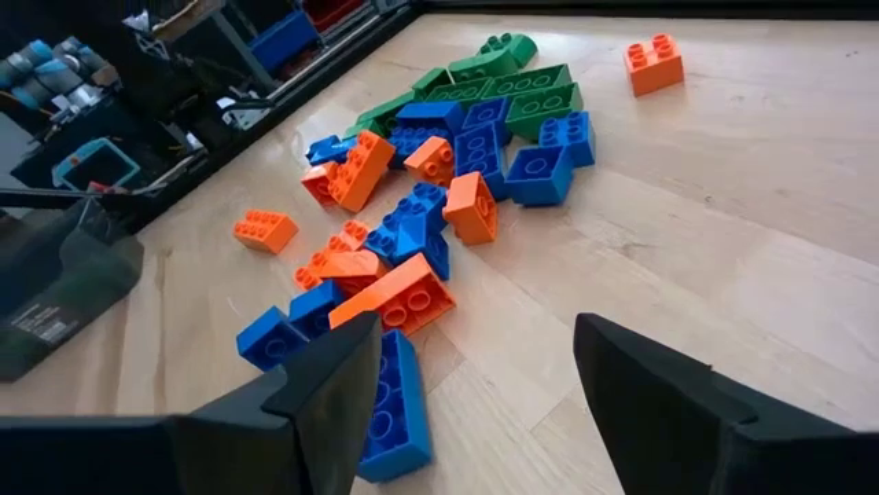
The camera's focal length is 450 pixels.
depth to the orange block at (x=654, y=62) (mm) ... 292
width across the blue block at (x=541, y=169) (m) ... 0.038
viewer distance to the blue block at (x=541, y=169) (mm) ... 268
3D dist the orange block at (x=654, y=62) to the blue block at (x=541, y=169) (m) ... 0.113
